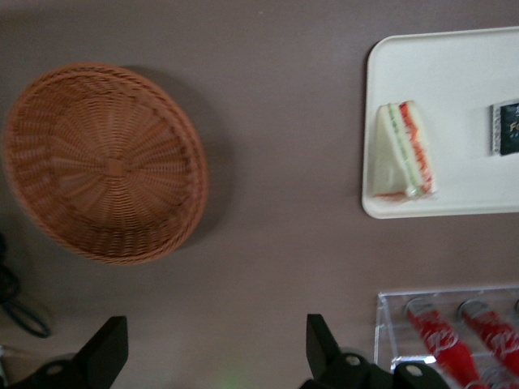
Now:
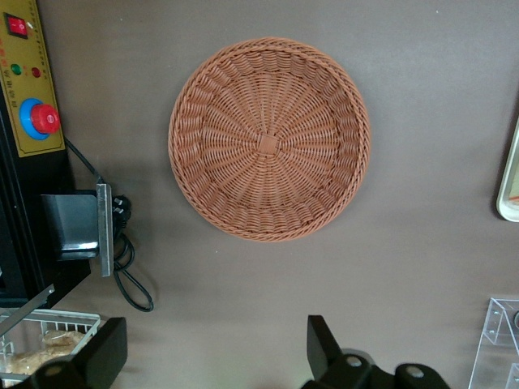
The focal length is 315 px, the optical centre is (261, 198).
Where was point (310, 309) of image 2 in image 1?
[204, 320]
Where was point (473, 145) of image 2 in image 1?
[328, 145]
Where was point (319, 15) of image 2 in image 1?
[141, 29]
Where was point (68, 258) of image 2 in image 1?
out of view
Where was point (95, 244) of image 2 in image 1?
out of view
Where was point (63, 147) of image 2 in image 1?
out of view
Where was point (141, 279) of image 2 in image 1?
[34, 308]
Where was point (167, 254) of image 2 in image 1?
[52, 282]
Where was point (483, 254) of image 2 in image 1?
[363, 252]
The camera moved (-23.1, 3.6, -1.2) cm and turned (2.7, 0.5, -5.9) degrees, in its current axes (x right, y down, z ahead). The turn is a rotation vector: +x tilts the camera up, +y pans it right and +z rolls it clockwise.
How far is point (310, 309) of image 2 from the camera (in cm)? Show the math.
Match in image 1: (204, 320)
Lens distortion: small
With the camera's turn undone = (204, 320) rotated by (-2.7, -0.5, 5.9) degrees = (187, 331)
Parallax in x = 187 - 310 = -123 px
Pixels from centre = 187 - 261 = -74 px
Depth = (focal length * move right - pixels from centre * move ahead) / parallax = (315 * (-23.1) - (-74) * (-1.2)) / (-123) = (-7276.5 - 88.8) / (-123) = -7365.3 / (-123) = 59.9 cm
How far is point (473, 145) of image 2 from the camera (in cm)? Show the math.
Match in image 1: (328, 145)
Lens distortion: small
With the camera's turn undone = (328, 145) rotated by (-2.7, -0.5, 5.9) degrees = (329, 167)
Parallax in x = 329 - 473 = -144 px
Pixels from centre = 329 - 261 = 68 px
Depth = (focal length * move right - pixels from centre * move ahead) / parallax = (315 * (-23.1) - 68 * (-1.2)) / (-144) = (-7276.5 - (-81.6)) / (-144) = -7194.9 / (-144) = 50.0 cm
